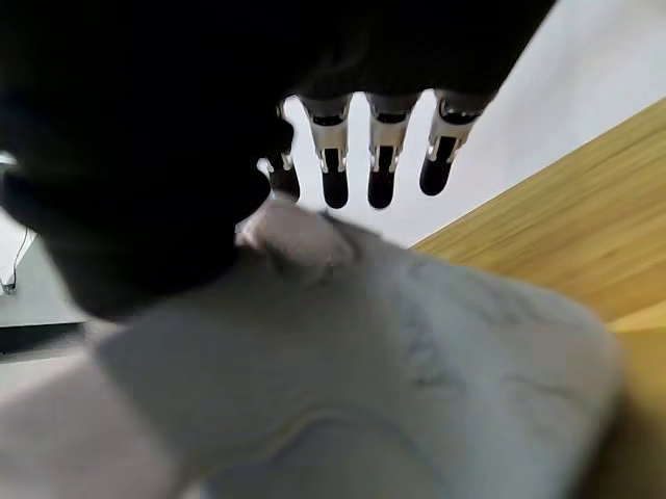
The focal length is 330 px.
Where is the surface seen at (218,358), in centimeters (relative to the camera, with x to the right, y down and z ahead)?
(-2.0, 1.8, 6.3)

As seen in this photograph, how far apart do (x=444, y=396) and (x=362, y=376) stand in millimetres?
18

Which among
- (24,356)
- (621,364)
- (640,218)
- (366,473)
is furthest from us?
(24,356)

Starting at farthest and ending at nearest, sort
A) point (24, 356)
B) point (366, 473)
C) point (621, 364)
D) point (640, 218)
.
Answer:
point (24, 356), point (640, 218), point (621, 364), point (366, 473)

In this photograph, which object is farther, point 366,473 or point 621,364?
point 621,364

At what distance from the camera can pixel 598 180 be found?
141 mm

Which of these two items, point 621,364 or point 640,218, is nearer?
point 621,364

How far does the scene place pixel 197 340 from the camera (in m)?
0.064

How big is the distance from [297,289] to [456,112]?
0.064 meters

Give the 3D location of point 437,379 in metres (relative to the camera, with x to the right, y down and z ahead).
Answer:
(0.025, 0.024, 0.070)

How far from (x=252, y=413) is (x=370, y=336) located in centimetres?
3.1

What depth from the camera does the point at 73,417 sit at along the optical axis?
0.066m

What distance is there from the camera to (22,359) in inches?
9.30

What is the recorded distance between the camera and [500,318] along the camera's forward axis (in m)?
0.087

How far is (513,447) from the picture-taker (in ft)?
0.208

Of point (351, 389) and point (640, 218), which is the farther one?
point (640, 218)

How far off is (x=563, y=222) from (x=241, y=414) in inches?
6.16

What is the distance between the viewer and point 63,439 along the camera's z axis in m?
0.065

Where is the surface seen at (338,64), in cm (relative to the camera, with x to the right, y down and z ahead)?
(0.3, -2.9, 4.7)

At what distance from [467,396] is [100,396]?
0.252ft

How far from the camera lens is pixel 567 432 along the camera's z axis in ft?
0.209

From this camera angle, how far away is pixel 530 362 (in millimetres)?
78

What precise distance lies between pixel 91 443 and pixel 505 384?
0.086m
